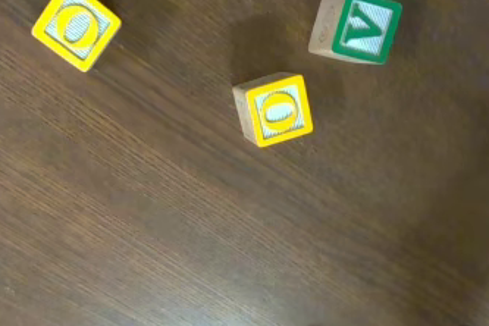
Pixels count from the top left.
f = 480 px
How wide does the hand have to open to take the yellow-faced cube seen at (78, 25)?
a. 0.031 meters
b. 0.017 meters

a

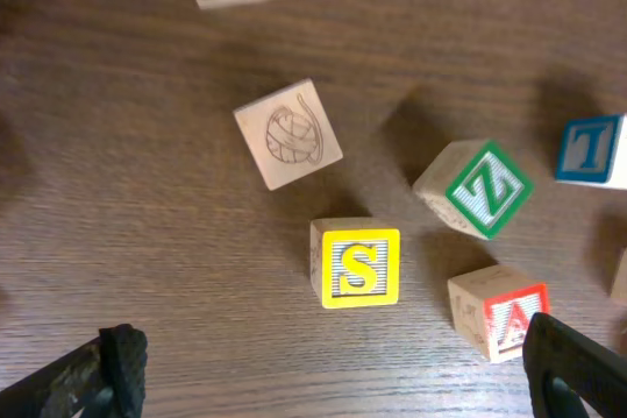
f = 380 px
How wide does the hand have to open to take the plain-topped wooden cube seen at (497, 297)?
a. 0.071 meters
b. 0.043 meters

b

